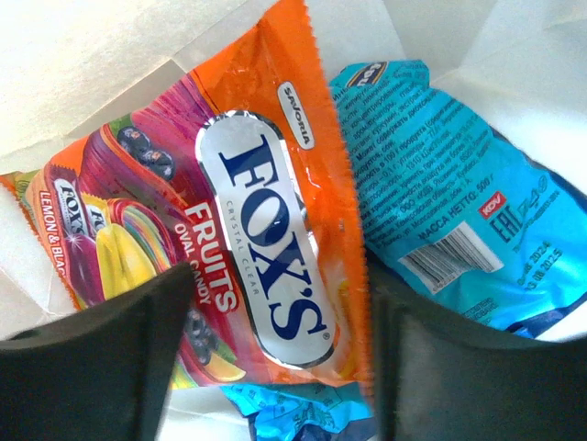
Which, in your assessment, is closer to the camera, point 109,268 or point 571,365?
point 571,365

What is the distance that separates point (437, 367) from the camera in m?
0.064

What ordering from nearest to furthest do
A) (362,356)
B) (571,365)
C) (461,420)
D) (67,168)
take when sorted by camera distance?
(571,365)
(461,420)
(362,356)
(67,168)

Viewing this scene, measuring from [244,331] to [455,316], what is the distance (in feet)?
0.245

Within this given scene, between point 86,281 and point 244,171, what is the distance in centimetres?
8.9

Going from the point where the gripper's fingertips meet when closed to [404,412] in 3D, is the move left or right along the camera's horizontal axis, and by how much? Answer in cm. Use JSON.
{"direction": "right", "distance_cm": 3.3}

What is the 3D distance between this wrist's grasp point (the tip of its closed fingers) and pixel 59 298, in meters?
0.107

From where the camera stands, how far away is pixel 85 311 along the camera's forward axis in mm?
87

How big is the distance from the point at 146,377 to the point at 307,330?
2.18 inches

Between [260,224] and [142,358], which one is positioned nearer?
[142,358]

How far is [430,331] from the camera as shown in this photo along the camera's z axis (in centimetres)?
7.2

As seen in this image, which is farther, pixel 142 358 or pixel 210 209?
pixel 210 209

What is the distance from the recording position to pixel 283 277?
123 mm

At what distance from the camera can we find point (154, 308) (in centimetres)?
9.5

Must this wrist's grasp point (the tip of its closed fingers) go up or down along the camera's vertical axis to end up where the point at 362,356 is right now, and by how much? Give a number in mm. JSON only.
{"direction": "down", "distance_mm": 26}

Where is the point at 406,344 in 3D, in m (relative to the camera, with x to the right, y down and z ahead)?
(0.025, 0.027, 0.079)

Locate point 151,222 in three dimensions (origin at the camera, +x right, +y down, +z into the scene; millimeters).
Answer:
(-53, 0, 134)

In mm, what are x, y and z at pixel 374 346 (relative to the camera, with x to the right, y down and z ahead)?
(24, 36, 106)

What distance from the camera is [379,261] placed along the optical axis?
13.3 centimetres

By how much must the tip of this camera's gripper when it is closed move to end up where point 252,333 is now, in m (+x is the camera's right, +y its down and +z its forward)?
(-0.007, 0.023, -0.019)

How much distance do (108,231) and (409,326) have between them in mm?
119

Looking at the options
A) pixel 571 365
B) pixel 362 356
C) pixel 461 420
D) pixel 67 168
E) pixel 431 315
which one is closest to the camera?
pixel 571 365

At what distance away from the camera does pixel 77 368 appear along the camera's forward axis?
0.058 meters

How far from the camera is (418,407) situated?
0.242ft

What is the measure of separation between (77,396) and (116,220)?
9.1 cm

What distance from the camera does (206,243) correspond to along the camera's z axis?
12.8 cm

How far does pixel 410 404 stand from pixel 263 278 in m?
0.062
